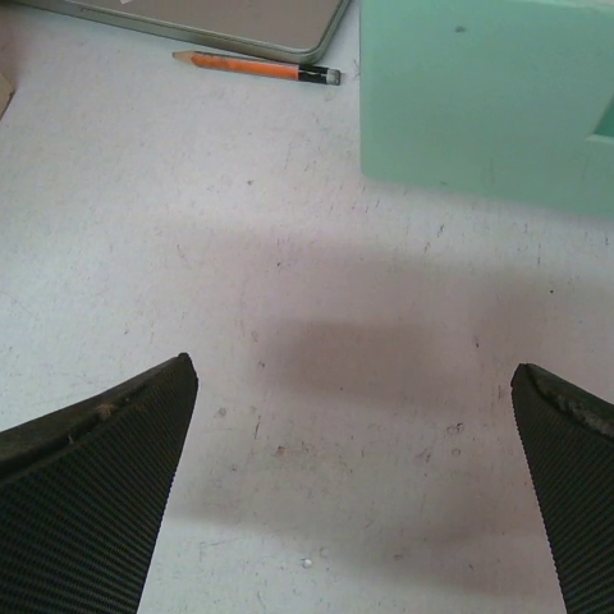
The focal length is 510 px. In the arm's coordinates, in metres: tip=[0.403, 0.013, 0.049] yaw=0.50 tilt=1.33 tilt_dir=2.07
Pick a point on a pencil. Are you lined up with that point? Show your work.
Pencil: at (322, 76)
Going straight down, the gripper lands at: (353, 406)
Gap right in the picture ≈ -0.017 m
Gap up in the picture ≈ 0.159 m
Picture right, in the arm's axes = (cos(yaw), sin(yaw)) = (cos(0.50), sin(0.50)) = (0.878, 0.479)
Picture up, in the arm's axes = (-sin(yaw), cos(yaw)) = (-0.479, 0.878)
Move = gap right × picture right + gap up × picture up = -0.017 × (0.878, 0.479) + 0.159 × (-0.479, 0.878) = (-0.091, 0.131) m
New position = tip + move = (0.403, 0.013) + (-0.091, 0.131) = (0.312, 0.144) m
Distance to move = √((-0.091)² + 0.131²) = 0.160 m
Lined up (within 0.02 m)? 0.160 ≥ 0.02, so no
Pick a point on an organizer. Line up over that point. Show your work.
Organizer: at (569, 105)
Going straight down, the gripper lands at: (353, 406)
Gap right in the picture ≈ 0.069 m
Gap up in the picture ≈ 0.083 m
Picture right, in the arm's axes = (cos(yaw), sin(yaw)) = (cos(0.50), sin(0.50)) = (0.878, 0.479)
Picture up, in the arm's axes = (-sin(yaw), cos(yaw)) = (-0.479, 0.878)
Move = gap right × picture right + gap up × picture up = 0.069 × (0.878, 0.479) + 0.083 × (-0.479, 0.878) = (0.021, 0.106) m
New position = tip + move = (0.403, 0.013) + (0.021, 0.106) = (0.424, 0.119) m
Distance to move = √(0.021² + 0.106²) = 0.108 m
Already lined up (within 0.02 m)? 0.108 ≥ 0.02, so no
